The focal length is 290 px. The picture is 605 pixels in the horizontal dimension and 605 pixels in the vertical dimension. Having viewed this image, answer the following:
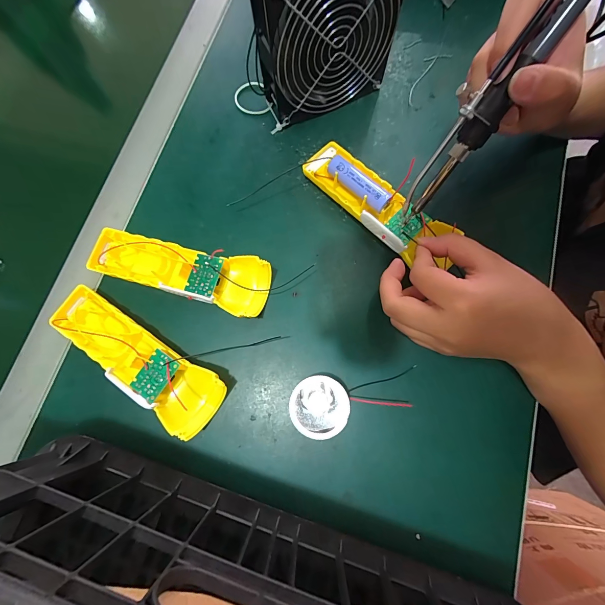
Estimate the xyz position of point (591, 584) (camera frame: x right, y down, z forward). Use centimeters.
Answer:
(38.0, 37.0, 37.8)

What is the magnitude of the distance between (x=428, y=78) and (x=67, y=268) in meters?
0.419

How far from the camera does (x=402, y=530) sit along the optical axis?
222 mm

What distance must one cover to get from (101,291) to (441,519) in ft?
1.157

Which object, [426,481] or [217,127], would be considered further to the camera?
[217,127]

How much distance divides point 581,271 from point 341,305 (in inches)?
8.70

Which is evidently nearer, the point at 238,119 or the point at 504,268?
the point at 504,268

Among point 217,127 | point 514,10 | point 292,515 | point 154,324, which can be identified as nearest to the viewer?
point 514,10

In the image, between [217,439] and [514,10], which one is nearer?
[514,10]

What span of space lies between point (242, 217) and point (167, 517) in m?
0.260

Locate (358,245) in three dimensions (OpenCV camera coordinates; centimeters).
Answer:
(5.4, -5.4, 27.4)

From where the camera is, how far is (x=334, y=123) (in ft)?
1.001

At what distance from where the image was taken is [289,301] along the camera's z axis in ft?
0.875

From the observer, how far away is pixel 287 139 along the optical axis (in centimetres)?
30.4

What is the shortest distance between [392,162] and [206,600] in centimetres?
35.7

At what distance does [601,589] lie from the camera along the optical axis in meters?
0.368

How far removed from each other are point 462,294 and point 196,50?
15.27 inches

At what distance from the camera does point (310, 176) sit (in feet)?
0.921

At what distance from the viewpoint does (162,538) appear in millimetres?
166

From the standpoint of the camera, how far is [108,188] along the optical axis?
29.8 centimetres

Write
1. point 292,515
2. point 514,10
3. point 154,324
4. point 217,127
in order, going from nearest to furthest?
point 514,10 → point 292,515 → point 154,324 → point 217,127

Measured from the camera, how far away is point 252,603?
0.146 meters

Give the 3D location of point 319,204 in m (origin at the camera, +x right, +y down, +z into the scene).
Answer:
(0.017, -0.098, 0.287)
